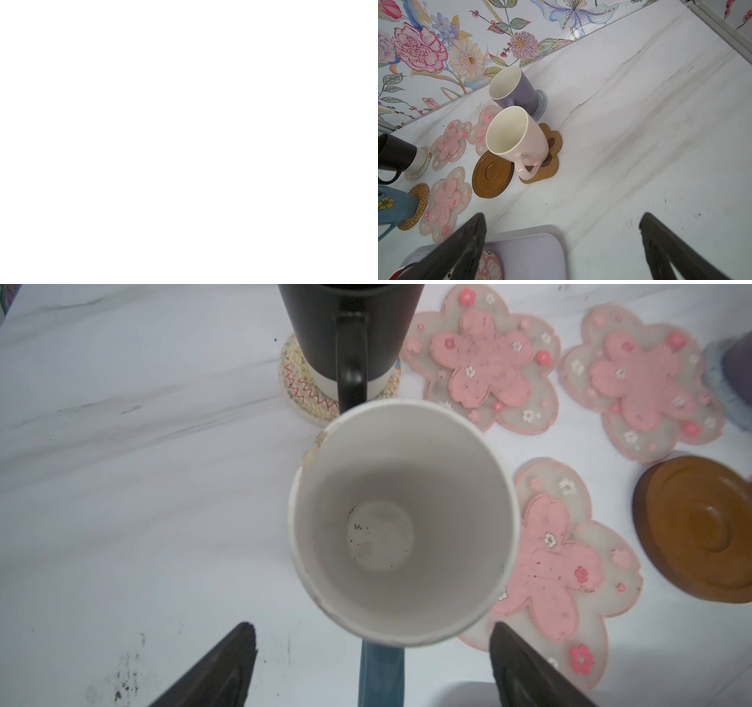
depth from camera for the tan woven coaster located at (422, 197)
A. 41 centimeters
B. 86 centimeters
A
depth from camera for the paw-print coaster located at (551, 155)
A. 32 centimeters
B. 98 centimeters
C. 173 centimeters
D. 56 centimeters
A
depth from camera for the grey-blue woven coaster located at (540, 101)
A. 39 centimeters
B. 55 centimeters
A
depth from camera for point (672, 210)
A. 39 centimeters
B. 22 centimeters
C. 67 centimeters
B
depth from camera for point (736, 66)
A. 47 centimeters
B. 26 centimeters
B
